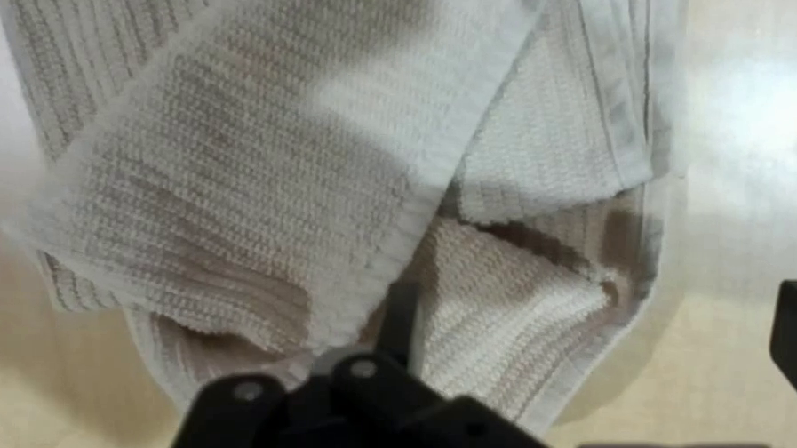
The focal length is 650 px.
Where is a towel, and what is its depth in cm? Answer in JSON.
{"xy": [344, 102], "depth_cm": 21.7}
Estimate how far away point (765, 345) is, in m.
0.252
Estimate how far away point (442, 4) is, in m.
0.212
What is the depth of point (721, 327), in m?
0.250
